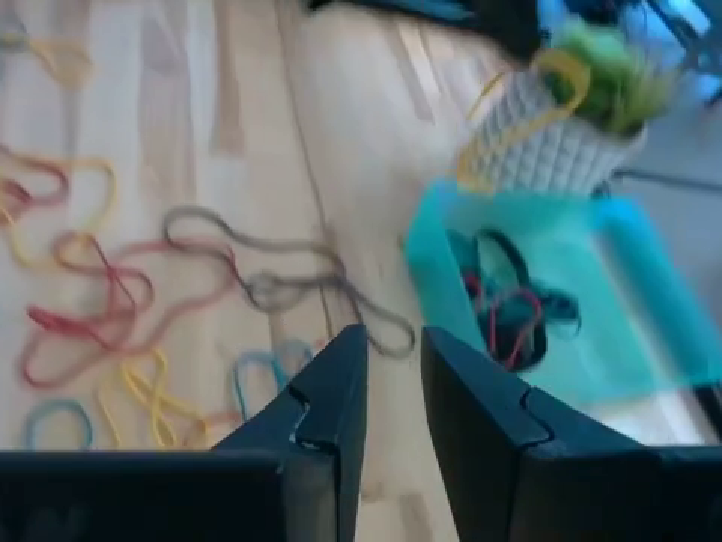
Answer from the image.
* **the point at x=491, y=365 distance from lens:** 84 millimetres.
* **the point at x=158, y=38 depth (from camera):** 462 millimetres.
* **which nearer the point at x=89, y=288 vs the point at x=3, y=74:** The point at x=89, y=288.
